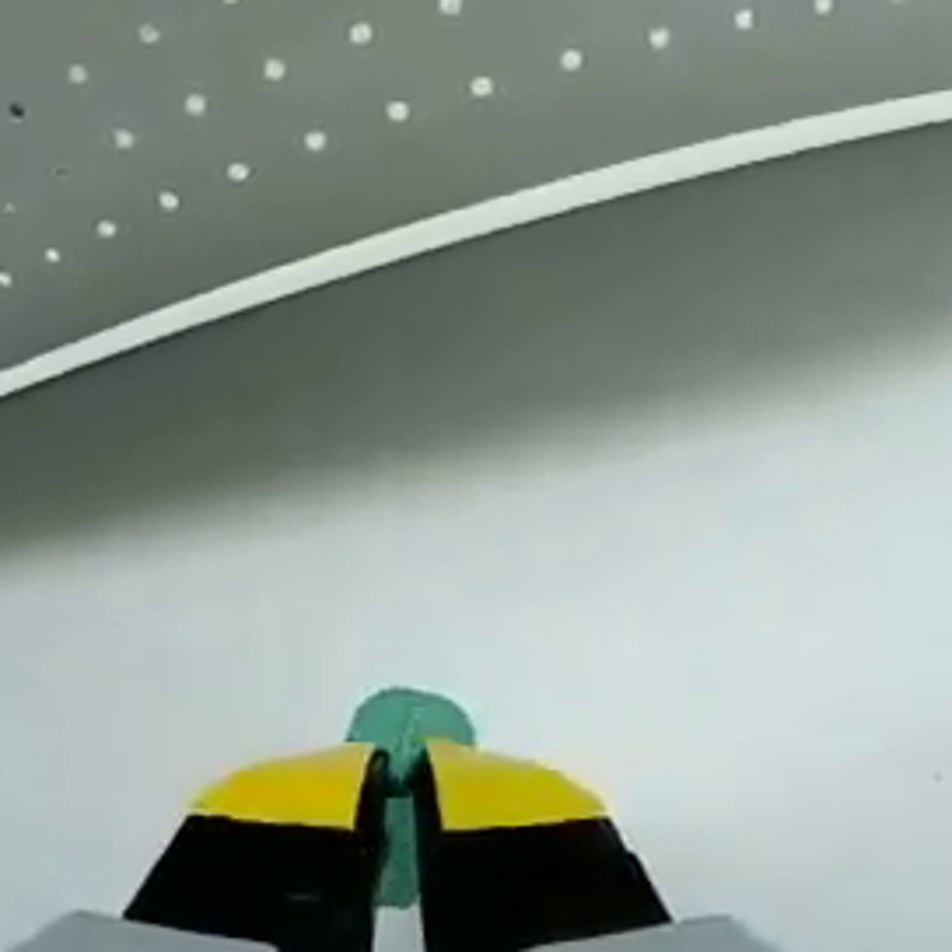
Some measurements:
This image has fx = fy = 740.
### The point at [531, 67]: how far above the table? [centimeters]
5.2 centimetres

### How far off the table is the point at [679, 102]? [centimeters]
2.8 centimetres

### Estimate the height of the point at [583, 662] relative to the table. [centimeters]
0.0 centimetres

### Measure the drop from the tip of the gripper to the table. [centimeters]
1.9 centimetres

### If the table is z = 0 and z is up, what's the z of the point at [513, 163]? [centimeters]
2.3 centimetres

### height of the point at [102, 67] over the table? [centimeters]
10.1 centimetres

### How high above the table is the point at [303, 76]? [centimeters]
7.2 centimetres

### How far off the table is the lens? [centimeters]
14.8 centimetres

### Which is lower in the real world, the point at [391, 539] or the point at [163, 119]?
the point at [391, 539]

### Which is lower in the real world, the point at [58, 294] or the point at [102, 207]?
the point at [58, 294]

